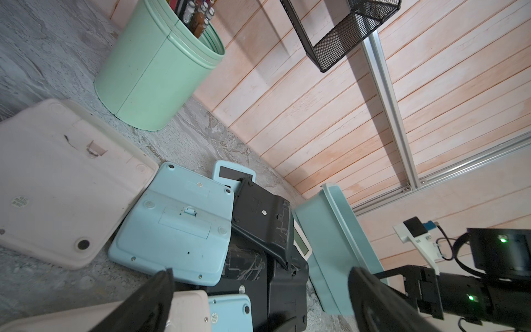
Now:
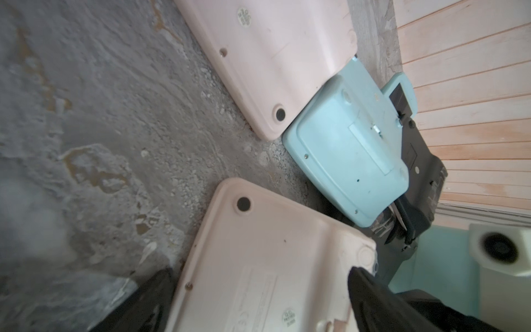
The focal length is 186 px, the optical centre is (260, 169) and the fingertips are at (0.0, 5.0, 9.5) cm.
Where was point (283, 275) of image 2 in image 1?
out of view
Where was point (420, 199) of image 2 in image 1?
[270, 233]
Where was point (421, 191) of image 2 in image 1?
[270, 227]
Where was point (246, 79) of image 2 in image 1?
[34, 238]
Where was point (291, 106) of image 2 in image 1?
[96, 233]
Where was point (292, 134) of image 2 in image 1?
[112, 248]
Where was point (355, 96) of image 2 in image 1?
[165, 198]
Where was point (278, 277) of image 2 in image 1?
out of view
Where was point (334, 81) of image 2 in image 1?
[140, 197]
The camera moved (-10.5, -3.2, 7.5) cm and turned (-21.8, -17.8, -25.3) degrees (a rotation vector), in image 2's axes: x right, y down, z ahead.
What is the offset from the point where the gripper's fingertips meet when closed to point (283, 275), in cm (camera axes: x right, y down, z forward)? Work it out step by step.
Match in image 1: out of view, so can't triangulate
Depth by eye ≈ 11.0 cm
Right of the camera ≈ 1.3 cm
Down from the camera ≈ 5.9 cm
Offset = (right, down, depth) - fingertips = (1.3, 5.9, 11.0) - (0.0, 5.0, 9.5) = (1.3, 0.9, 1.5) cm
Is that point where the fingertips would close? maybe
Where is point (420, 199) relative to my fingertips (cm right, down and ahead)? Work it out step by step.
Match in image 1: (270, 233)
Lens distortion: small
Corrected for the turn = (270, 233) rotated by (21.8, 17.8, 25.3) degrees = (314, 174)
Shift in x = 314 - 420 = -106 px
Pixels from centre = 314 - 260 = 54 px
Depth = (focal length · move right - pixels from centre · move ahead) / shift = (186 · (-10.5) - 54 · 7.5) / (-106) = (-1953 - 405) / (-106) = -2358 / (-106) = 22.2 cm
Right of the camera ≈ 19.1 cm
Down from the camera ≈ 3.4 cm
Offset = (right, down, depth) - fingertips = (19.1, 3.4, 22.2) - (0.0, 5.0, 9.5) = (19.1, -1.6, 12.7) cm
Is that point where the fingertips would close? no
